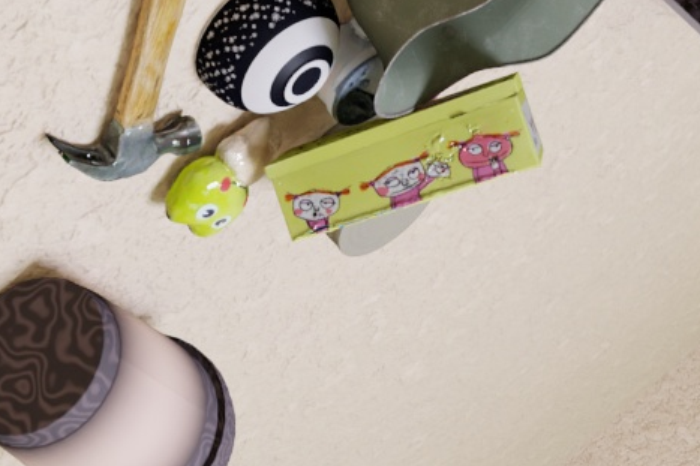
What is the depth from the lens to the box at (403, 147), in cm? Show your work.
Edge pixels: (277, 200), (531, 115)
Actual size across the line of sight ~ 22.6 cm
Size in the image = sqrt((531 - 277)**2 + (200 - 115)**2) = 268 px
Focal length ~ 1380 px
Distance = focal length * actual size / size in the image = 1380 * 22.6 / 268 = 116.4 cm
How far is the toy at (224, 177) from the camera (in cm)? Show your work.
Edge pixels: (167, 217), (271, 130)
Actual size across the line of sight ~ 11.5 cm
Size in the image = sqrt((271 - 167)**2 + (217 - 130)**2) = 136 px
Distance = focal length * actual size / size in the image = 1380 * 11.5 / 136 = 116.7 cm
